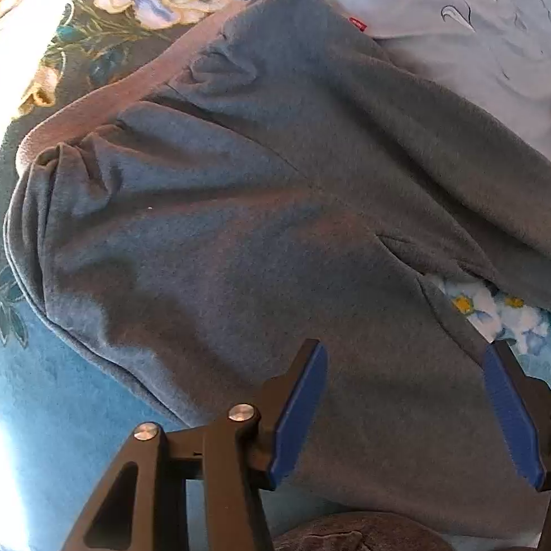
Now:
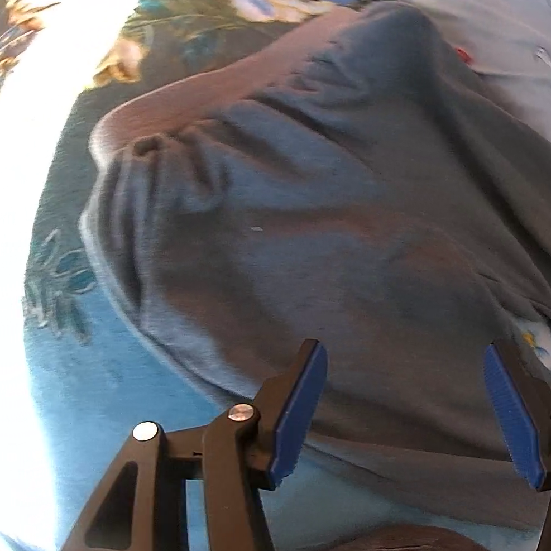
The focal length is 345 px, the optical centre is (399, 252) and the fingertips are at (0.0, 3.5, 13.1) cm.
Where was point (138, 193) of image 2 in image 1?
[38, 197]
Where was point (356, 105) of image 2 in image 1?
[246, 89]
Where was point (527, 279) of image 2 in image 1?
[449, 239]
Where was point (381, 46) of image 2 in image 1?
[265, 28]
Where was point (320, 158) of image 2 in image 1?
[211, 144]
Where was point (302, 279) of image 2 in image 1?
[195, 261]
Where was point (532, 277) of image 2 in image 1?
[454, 235]
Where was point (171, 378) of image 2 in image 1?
[92, 370]
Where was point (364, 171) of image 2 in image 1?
[257, 149]
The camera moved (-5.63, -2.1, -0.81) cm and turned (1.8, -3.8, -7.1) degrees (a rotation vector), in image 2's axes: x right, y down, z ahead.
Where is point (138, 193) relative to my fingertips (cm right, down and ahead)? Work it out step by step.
Same point in image 1: (38, 197)
Lens distortion: too large to triangulate
Estimated depth ≈ 14.4 cm
Right of the camera ≈ -14.0 cm
Down from the camera ≈ -3.2 cm
From the fingertips = (right, down, depth) − fingertips = (-14.0, -3.2, 14.4) − (0.0, 3.5, 13.1) = (-14.0, -6.7, 1.3) cm
Between the fingers? no
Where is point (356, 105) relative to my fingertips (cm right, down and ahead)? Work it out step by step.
Same point in image 1: (246, 89)
Lens distortion: too large to triangulate
Estimated depth ≈ 25.5 cm
Right of the camera ≈ -3.4 cm
Down from the camera ≈ -11.7 cm
From the fingertips = (right, down, depth) − fingertips = (-3.4, -11.7, 25.5) − (0.0, 3.5, 13.1) = (-3.4, -15.2, 12.4) cm
Between the fingers? no
